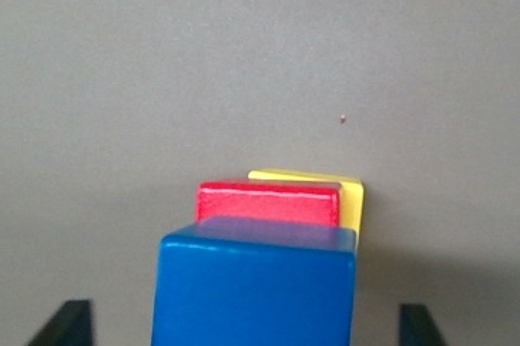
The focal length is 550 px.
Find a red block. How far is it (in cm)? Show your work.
Pixel: (289, 202)
Endpoints: (197, 199), (339, 204)
Span in the image = √((339 - 197)² + (204 - 199)²) = 142 px
Actual span ≈ 4.8 cm
Depth = focal length · actual span / span in the image = 550 · 4.8 / 142 = 18.6 cm
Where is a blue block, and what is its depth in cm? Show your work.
Pixel: (254, 295)
Endpoints: (152, 324), (348, 342)
Span in the image = √((348 - 152)² + (342 - 324)²) = 197 px
Actual span ≈ 4.9 cm
Depth = focal length · actual span / span in the image = 550 · 4.9 / 197 = 13.7 cm
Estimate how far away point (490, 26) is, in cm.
27.2
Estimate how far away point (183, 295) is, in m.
0.137
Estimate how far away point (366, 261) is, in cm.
27.4
